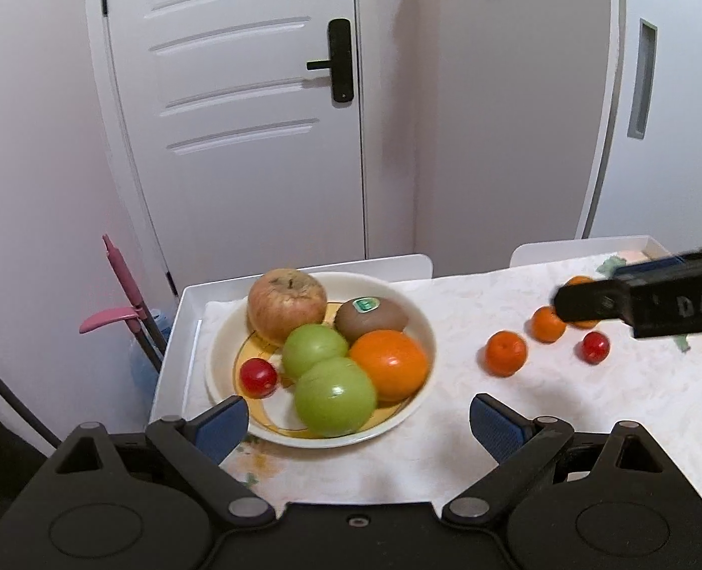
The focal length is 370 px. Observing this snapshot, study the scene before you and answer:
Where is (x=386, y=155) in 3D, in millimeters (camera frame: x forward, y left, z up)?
(1208, -116, 440)

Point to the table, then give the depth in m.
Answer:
(573, 393), 0.282 m

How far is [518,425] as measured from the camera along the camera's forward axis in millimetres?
96

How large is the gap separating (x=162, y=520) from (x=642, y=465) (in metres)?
0.110

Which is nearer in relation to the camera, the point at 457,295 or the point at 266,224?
the point at 457,295

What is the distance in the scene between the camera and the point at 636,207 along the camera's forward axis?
50.4 centimetres

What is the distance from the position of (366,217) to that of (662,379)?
1.145m

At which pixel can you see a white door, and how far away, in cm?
(243,118), 105.6 cm

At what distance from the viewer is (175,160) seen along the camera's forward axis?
1.082m

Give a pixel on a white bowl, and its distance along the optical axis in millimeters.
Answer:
(422, 327), 329 millimeters

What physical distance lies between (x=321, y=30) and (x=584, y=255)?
0.966 meters

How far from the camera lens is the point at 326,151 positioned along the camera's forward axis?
1.169 m

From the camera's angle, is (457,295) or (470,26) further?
(470,26)

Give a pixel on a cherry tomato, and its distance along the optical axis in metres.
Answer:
(259, 378), 0.283 metres

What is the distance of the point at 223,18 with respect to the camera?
0.854 meters

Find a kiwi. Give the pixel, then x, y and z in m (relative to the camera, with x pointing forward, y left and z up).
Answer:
(372, 315), at (0.320, -0.018, -0.026)

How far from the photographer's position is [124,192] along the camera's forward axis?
1.082 metres

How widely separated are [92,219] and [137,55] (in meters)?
0.524

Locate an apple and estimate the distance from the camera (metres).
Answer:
(286, 302), 0.302 metres

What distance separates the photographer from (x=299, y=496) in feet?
0.747

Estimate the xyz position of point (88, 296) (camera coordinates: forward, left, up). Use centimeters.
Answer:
(83.4, 71.4, -1.7)

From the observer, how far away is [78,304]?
0.778 m
